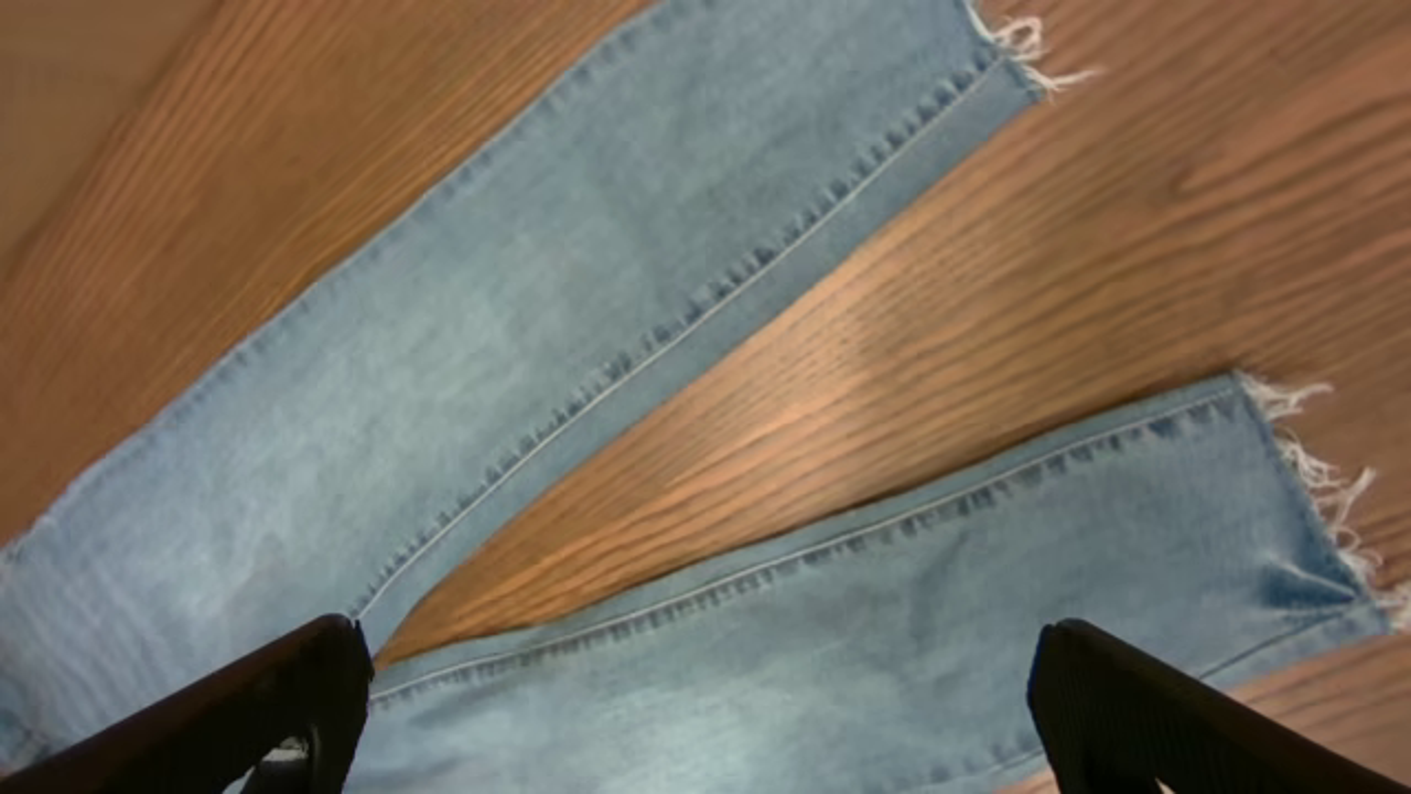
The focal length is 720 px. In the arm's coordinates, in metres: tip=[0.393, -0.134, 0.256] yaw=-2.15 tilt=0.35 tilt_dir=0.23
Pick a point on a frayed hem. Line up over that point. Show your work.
Frayed hem: at (1334, 492)
Spot straight below the gripper: (844, 367)
Error right in the image ≈ 0.205 m
Error up in the image ≈ -0.044 m
Image right, in the arm's axes = (cos(yaw), sin(yaw)) = (cos(-2.15), sin(-2.15)) = (-0.547, -0.837)
Image up, in the arm's axes = (-sin(yaw), cos(yaw)) = (0.837, -0.547)
Move = error right × image right + error up × image up = 0.205 × (-0.547, -0.837) + (-0.044) × (0.837, -0.547) = (-0.149, -0.148) m
Target = tip + move = (0.393, -0.134) + (-0.149, -0.148) = (0.244, -0.282) m
Distance to move = √((-0.149)² + (-0.148)²) = 0.210 m
Lined up before moving (within 0.02 m)? 0.210 ≥ 0.02, so no
